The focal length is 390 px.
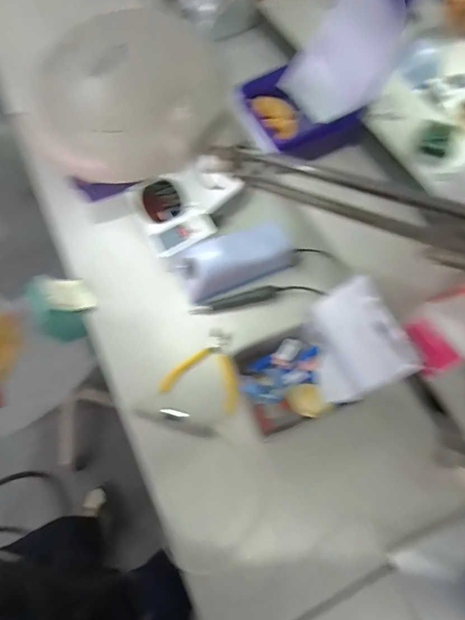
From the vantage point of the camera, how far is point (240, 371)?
0.656 m

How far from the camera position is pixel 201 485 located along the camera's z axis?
63.1 centimetres

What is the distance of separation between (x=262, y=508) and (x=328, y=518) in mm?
103

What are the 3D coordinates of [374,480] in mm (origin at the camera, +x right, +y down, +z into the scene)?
(229, 276, 629)

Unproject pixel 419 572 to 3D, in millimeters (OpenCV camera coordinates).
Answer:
(263, 370, 549)

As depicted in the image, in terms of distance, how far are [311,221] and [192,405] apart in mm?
598

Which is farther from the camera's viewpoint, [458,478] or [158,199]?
[158,199]

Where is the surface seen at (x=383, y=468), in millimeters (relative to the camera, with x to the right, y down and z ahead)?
(245, 259, 636)

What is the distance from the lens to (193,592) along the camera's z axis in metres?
0.551

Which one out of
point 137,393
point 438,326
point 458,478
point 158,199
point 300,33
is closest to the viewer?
point 438,326

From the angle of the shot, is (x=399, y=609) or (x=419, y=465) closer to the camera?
(x=399, y=609)

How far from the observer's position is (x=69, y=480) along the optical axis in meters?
1.383

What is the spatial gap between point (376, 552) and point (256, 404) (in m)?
0.275

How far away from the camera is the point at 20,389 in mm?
1018

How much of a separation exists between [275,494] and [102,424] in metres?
1.043

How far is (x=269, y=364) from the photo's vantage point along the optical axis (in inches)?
25.94

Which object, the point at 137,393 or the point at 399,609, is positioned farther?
the point at 137,393

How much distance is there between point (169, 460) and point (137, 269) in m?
0.361

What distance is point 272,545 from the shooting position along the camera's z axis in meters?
0.581

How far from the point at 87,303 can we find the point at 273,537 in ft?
1.698

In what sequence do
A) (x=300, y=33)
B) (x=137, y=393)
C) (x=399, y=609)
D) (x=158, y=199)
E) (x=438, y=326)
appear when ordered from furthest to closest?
1. (x=300, y=33)
2. (x=158, y=199)
3. (x=137, y=393)
4. (x=399, y=609)
5. (x=438, y=326)

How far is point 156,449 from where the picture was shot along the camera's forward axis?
655mm

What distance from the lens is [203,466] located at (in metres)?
0.641
